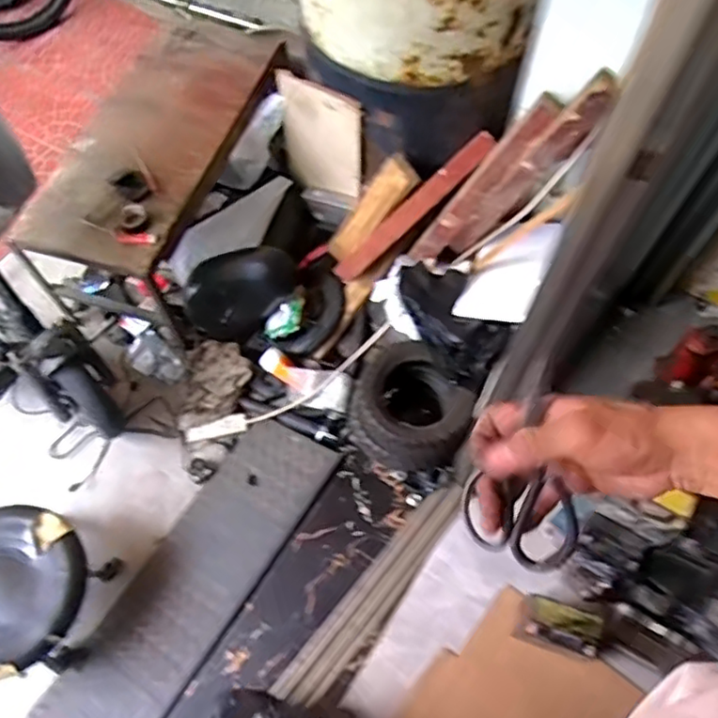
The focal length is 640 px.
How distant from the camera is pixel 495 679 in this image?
1.267 m

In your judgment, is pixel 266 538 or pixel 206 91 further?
pixel 206 91

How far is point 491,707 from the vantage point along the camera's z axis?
1244mm

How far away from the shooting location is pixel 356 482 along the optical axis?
1.431 metres

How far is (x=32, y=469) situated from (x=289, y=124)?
1.063m

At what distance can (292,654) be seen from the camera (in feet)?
4.188

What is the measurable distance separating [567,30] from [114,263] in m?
1.054

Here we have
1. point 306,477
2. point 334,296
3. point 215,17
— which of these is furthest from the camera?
point 215,17

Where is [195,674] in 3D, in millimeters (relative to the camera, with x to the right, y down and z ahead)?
(-320, 620, 1250)

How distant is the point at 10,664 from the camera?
115.8 centimetres

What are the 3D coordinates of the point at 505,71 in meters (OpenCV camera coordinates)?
(0.315, -0.619, 1.372)

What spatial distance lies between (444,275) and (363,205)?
33.2cm

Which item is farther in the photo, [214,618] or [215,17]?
[215,17]

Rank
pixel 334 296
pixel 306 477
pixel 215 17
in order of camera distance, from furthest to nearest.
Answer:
pixel 215 17, pixel 334 296, pixel 306 477

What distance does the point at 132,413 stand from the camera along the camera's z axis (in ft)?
5.206

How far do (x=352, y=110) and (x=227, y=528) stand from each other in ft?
3.219

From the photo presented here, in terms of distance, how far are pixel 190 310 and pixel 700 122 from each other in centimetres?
114.1

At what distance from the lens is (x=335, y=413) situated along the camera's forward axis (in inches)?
59.86

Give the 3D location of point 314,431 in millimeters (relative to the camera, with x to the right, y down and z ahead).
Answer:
(-107, 174, 1524)

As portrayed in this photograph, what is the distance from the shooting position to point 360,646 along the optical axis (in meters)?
1.280

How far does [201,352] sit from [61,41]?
1606 millimetres

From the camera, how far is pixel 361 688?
1.236m

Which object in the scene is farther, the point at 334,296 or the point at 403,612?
the point at 334,296
